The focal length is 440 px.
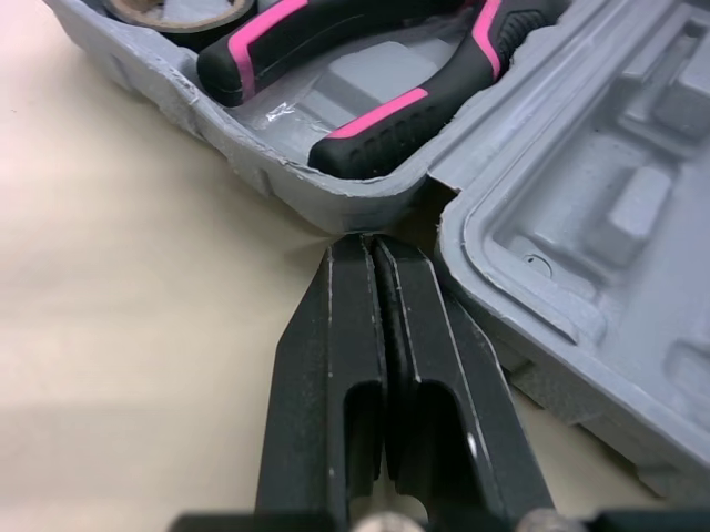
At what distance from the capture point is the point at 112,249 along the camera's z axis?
0.325 ft

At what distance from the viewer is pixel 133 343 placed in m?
0.090

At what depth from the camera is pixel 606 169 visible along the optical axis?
11.8 centimetres

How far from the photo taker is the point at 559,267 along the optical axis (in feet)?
0.332

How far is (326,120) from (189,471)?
0.088 meters

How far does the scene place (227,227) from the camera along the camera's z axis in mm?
101

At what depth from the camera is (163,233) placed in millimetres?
100

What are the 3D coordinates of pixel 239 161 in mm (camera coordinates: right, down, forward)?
(-27, -25, 99)

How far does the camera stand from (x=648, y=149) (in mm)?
124

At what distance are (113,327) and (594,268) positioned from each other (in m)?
0.108

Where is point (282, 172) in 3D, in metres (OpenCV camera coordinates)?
(-0.015, -0.020, 0.090)

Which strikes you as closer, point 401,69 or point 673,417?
point 673,417

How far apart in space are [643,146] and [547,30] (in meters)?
0.045

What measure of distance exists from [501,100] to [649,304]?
57mm

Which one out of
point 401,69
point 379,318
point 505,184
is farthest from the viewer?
point 401,69

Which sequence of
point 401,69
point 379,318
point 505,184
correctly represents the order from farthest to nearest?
point 401,69 > point 505,184 > point 379,318

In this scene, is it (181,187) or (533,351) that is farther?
(181,187)

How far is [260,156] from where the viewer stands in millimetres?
92

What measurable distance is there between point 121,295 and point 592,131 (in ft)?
0.436

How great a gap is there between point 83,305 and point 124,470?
37mm

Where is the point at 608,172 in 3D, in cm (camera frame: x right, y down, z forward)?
(7.0, -2.6, 11.7)

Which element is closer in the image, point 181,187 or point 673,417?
point 673,417

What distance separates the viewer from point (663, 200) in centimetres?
11.1
